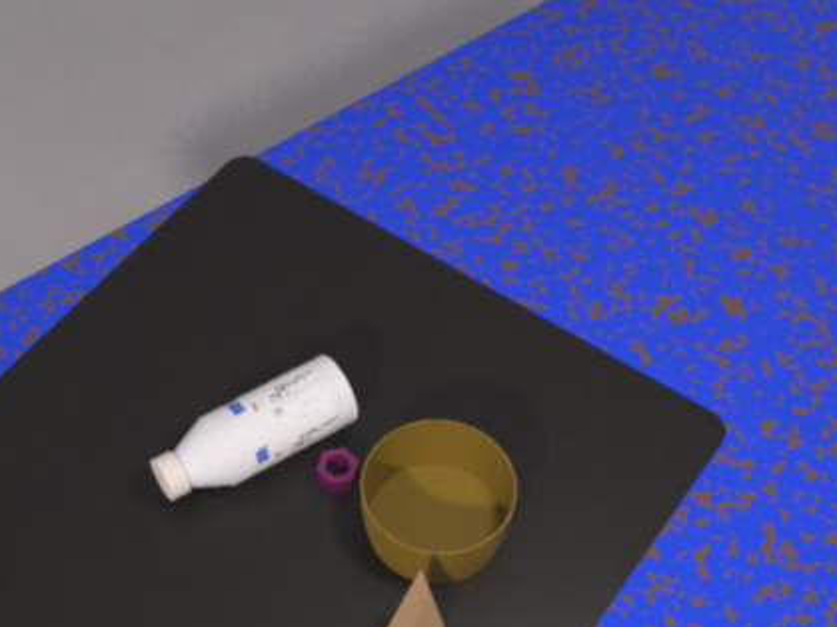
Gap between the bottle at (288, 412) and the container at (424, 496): 38 millimetres
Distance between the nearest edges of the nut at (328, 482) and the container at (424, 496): 13 millimetres
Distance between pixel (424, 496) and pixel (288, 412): 108 millimetres
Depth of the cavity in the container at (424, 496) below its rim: 46 millimetres
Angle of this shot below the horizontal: 53 deg
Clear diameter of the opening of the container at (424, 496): 97 millimetres
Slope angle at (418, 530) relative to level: 0 deg
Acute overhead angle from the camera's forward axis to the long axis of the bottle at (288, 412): 53 deg
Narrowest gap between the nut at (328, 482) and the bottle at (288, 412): 9 millimetres
